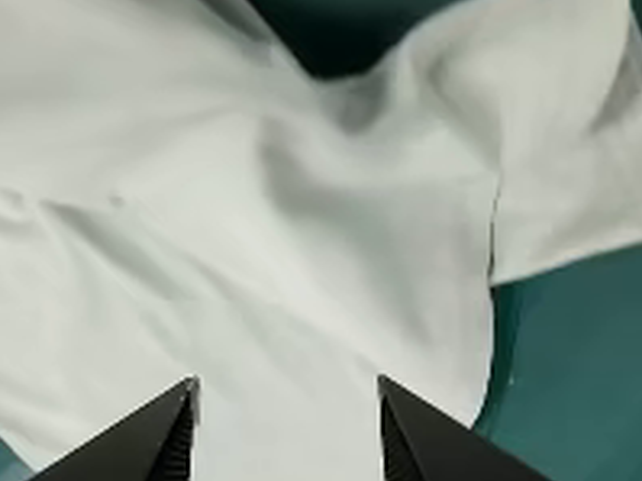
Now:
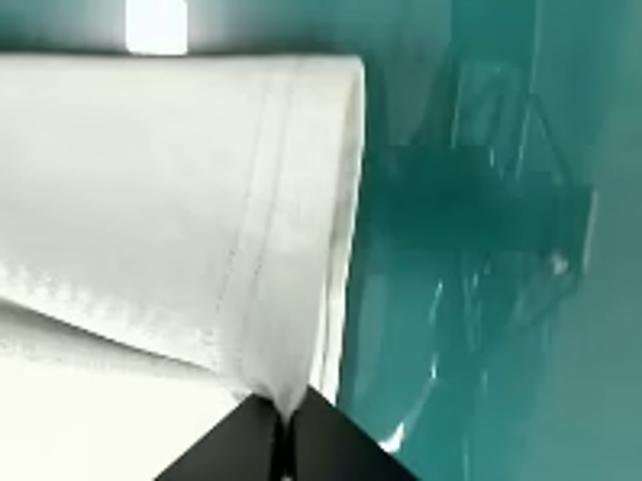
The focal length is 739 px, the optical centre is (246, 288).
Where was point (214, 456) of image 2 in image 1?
on the gripper
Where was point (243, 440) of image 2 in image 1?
on the gripper
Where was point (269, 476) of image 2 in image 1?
on the gripper
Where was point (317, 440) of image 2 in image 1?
on the gripper
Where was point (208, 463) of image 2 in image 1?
on the gripper
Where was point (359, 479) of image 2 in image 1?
on the gripper
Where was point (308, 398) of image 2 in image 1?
on the gripper
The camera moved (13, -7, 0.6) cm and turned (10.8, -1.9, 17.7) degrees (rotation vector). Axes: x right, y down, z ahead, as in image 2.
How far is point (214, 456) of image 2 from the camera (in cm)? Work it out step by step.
Match in image 1: it moves with the camera, so can't triangulate
Depth by eye ≈ 12.4 cm
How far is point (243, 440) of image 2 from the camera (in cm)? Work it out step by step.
Match in image 1: it moves with the camera, so can't triangulate
Depth by eye ≈ 12.9 cm
